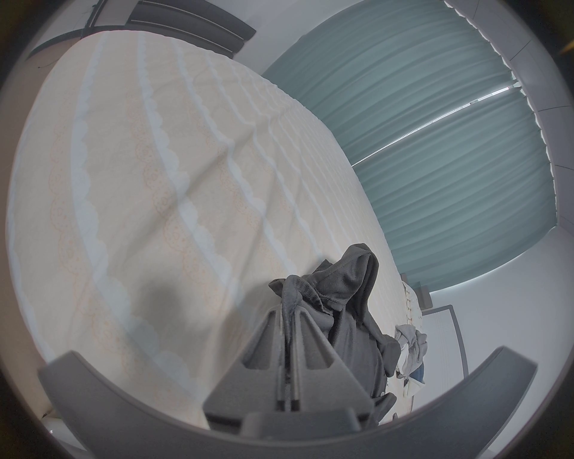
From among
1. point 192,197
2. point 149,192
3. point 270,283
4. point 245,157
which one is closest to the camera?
point 149,192

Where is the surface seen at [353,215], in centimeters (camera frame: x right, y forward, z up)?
(23.7, 51.9, 4.9)

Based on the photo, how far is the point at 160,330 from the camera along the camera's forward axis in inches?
2.78

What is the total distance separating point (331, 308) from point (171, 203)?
0.698ft

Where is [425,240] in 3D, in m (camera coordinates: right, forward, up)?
(1.414, 1.245, -0.109)

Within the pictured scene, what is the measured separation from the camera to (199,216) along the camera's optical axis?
0.121 meters

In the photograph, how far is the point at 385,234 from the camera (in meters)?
1.456

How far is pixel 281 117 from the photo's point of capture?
0.357 m

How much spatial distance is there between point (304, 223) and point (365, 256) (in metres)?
0.109

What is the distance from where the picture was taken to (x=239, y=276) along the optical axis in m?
0.130

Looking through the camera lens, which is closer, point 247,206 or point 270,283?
point 270,283

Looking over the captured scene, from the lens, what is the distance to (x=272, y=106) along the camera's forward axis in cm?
34.6

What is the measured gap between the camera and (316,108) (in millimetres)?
1363

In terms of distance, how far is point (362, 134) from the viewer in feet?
4.089

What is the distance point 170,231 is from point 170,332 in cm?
7.1

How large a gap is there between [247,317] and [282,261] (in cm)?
7.5

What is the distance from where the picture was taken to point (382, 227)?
1452 millimetres

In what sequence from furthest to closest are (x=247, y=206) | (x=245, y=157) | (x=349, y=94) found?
(x=349, y=94), (x=245, y=157), (x=247, y=206)

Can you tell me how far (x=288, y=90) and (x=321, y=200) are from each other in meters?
1.874

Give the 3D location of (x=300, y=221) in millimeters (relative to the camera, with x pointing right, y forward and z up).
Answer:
(21, 236, 12)

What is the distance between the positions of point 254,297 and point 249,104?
34.6cm

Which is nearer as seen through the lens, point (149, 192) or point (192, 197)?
point (149, 192)

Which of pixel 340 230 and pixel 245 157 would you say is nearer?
pixel 245 157
